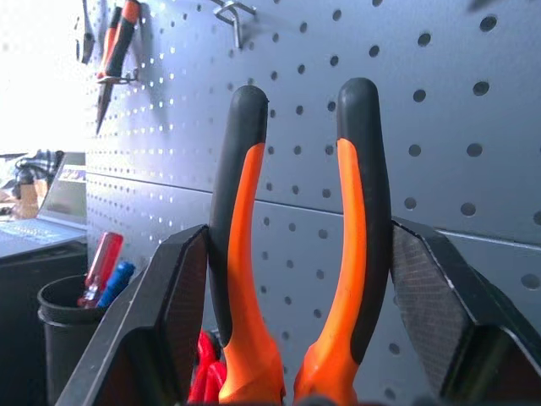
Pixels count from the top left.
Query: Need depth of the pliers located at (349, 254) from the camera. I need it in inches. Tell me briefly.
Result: Looks like 3.5 inches.
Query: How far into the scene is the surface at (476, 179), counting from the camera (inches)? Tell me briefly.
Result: About 5.4 inches.
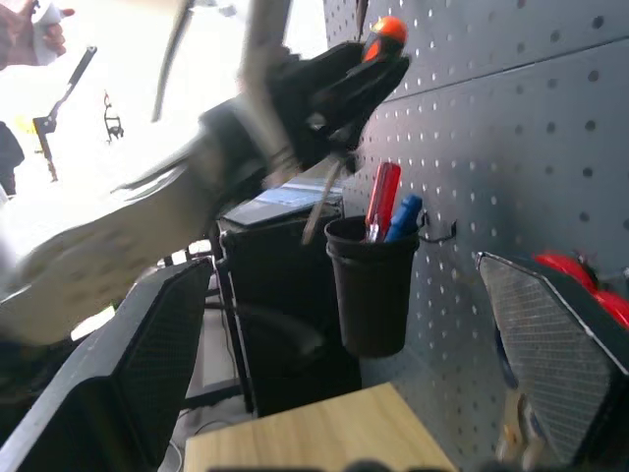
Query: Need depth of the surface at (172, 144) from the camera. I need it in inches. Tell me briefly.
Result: Looks like 7.1 inches.
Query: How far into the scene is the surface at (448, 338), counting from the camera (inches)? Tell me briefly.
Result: About 14.8 inches.
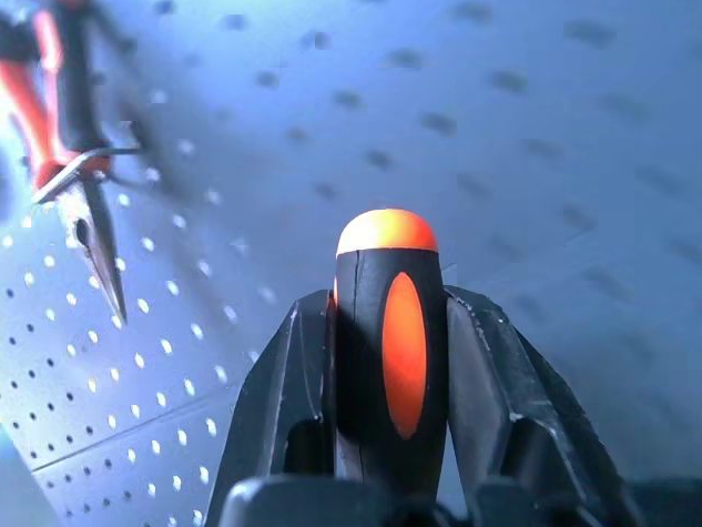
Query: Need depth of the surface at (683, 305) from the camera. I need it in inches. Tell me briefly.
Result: Looks like 5.0 inches.
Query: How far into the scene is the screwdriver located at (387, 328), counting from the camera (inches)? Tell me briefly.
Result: About 3.2 inches.
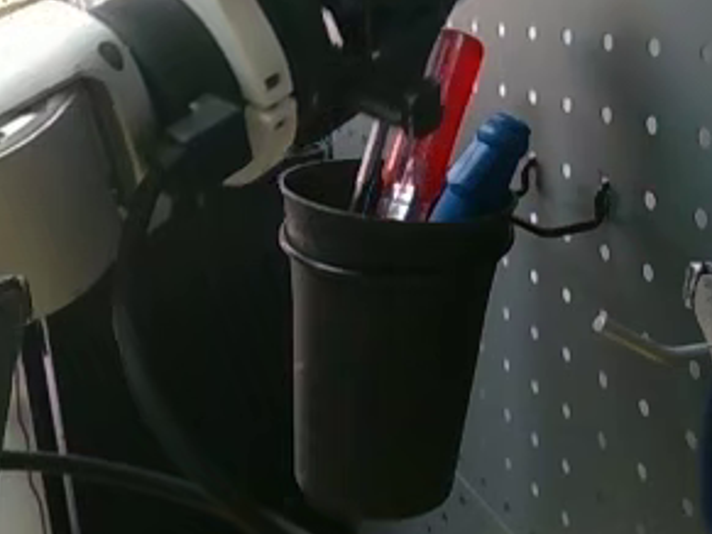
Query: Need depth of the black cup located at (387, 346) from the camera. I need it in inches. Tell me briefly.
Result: Looks like 12.5 inches.
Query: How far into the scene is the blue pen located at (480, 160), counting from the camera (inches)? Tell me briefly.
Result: About 12.6 inches.
